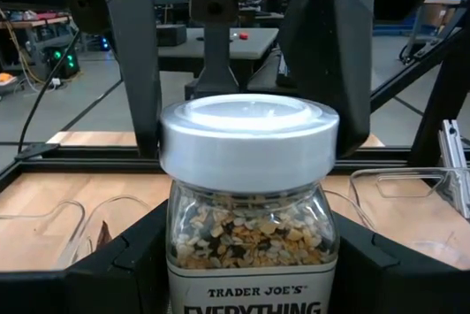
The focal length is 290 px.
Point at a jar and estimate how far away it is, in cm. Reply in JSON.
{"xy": [247, 142], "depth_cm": 5.4}
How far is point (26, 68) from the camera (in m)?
3.670
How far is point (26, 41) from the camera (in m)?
3.740
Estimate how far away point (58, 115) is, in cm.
303.1
